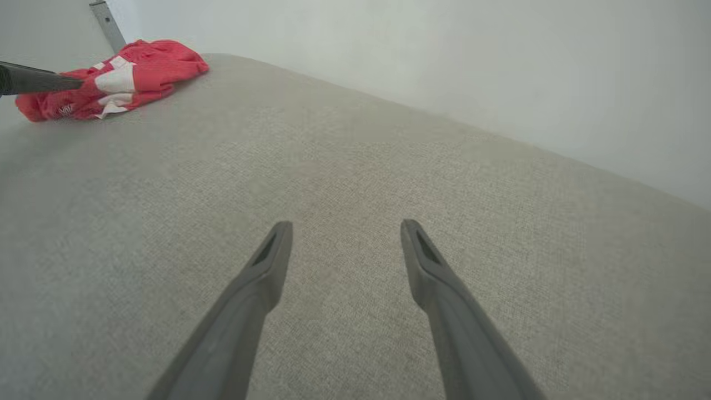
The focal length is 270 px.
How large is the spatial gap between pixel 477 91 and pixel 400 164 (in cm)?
28.5

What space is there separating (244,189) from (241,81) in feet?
0.764

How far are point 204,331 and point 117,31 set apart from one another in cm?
119.5

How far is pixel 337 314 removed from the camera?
15.5 cm

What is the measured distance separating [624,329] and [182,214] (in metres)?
0.302

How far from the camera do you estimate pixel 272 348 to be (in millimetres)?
145

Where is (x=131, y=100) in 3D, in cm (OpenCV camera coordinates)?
(-27.1, -14.2, 31.5)

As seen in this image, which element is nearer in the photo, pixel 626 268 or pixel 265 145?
pixel 626 268

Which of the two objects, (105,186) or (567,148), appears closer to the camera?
(105,186)

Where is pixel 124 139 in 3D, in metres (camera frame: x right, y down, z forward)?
(-0.243, -0.083, 0.275)

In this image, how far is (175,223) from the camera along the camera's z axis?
19.9 centimetres

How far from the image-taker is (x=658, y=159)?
348 mm

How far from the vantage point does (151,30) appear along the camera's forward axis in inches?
31.65

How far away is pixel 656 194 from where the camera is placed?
0.238 meters

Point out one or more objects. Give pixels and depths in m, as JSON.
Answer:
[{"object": "pale wall", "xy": [444, 67], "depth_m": 0.434}]

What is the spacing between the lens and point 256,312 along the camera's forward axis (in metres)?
0.078

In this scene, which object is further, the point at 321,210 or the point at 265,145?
the point at 265,145

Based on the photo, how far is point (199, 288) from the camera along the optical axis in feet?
0.550
